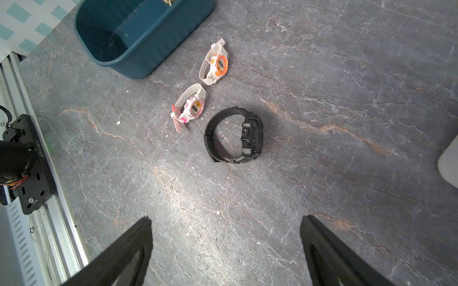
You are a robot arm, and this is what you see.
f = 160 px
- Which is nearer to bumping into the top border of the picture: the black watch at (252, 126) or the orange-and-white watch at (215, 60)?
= the orange-and-white watch
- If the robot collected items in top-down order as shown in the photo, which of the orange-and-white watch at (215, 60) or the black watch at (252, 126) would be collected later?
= the black watch
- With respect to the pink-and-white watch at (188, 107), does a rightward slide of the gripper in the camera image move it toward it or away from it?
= away from it
